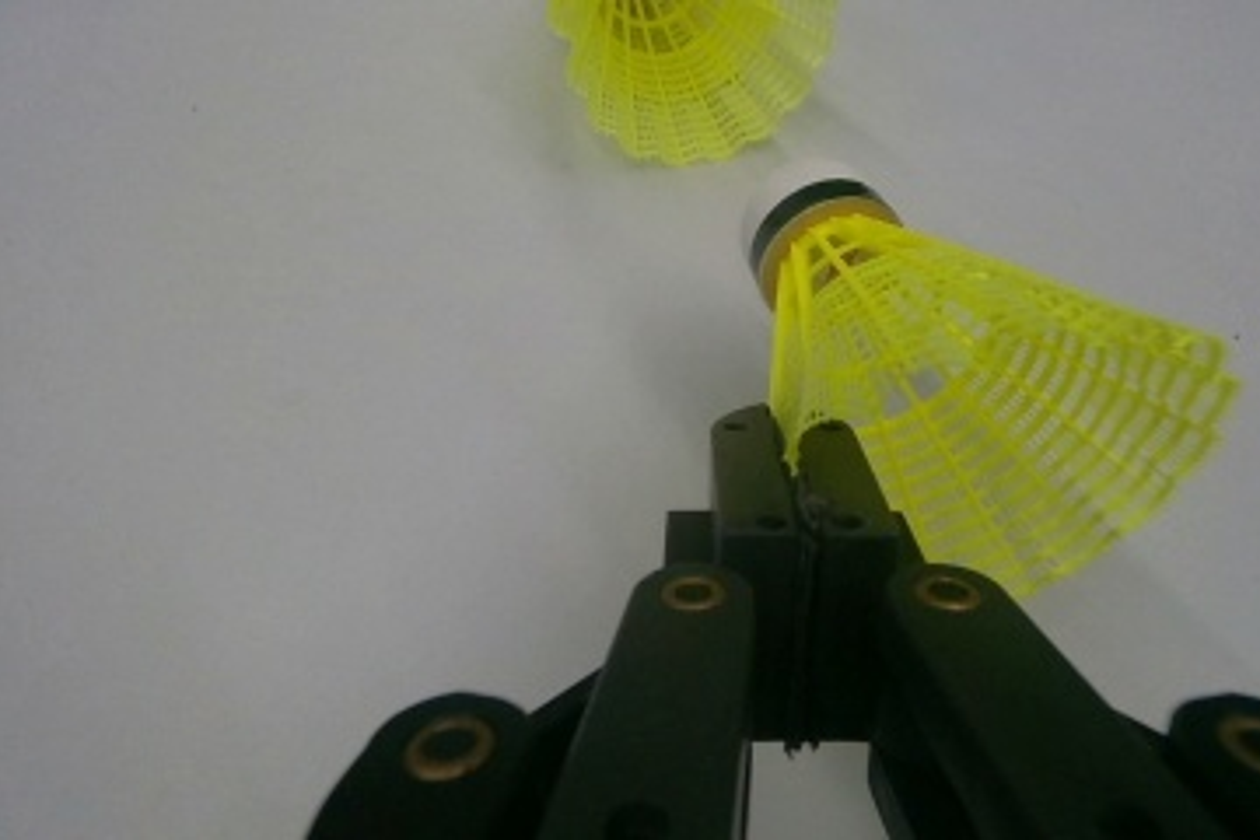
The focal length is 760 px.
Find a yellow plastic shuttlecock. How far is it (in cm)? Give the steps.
Location: (691, 71)
Endpoints: (568, 82), (810, 82)
Size in pixels = 810 - 568 = 242 px
Physical size ≈ 6.2 cm
Depth = focal length × physical size / size in pixels = 760 × 6.2 / 242 = 19.5 cm
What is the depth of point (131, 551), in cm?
13.2
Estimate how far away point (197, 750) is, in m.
0.12
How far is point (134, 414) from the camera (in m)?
0.14
